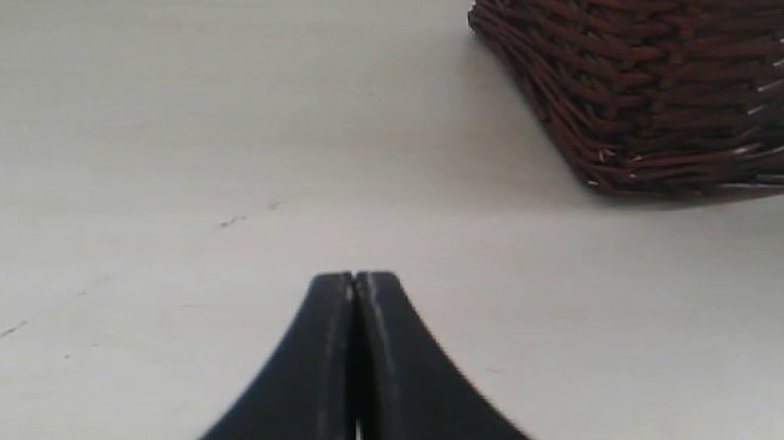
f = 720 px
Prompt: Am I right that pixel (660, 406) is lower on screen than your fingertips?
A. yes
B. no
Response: A

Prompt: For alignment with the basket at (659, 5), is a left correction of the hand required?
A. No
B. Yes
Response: A

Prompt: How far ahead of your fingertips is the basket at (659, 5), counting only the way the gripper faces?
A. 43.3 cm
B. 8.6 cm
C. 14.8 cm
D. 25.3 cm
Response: D

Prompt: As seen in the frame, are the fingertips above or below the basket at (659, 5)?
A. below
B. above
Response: A

